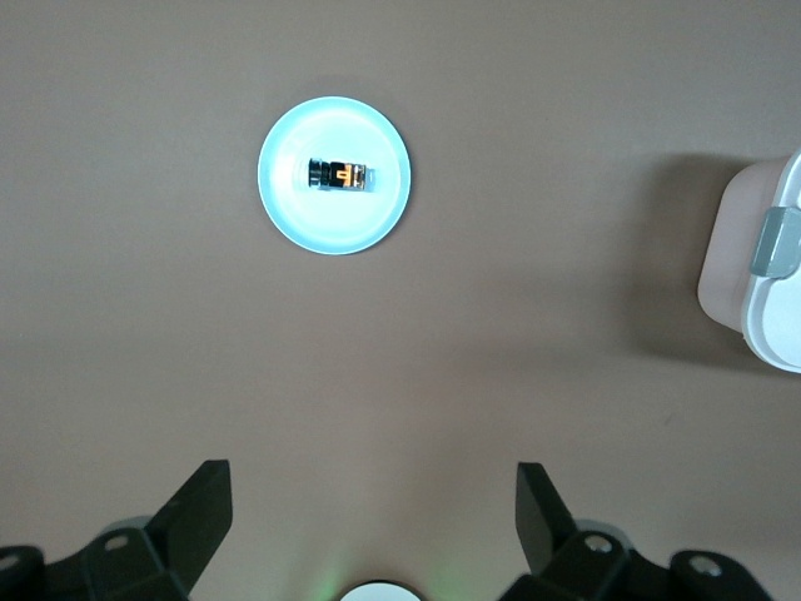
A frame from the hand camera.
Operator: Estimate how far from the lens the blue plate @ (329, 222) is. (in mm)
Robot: 604
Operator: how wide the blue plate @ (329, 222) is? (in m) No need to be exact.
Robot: 0.18
